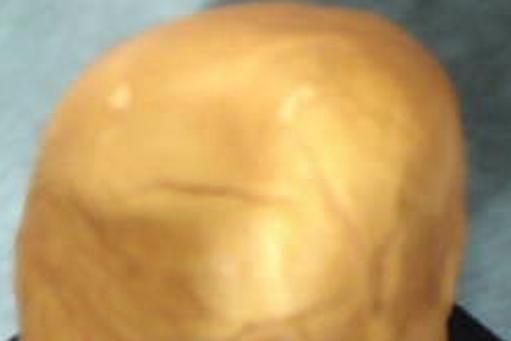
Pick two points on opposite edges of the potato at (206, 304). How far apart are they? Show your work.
Actual size ~ 4.3 cm
Opposite edges: (17, 304), (452, 304)
Size in pixels = 452 - 17 = 435 px
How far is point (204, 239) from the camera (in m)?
0.081
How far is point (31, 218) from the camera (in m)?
0.089
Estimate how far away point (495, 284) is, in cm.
12.7
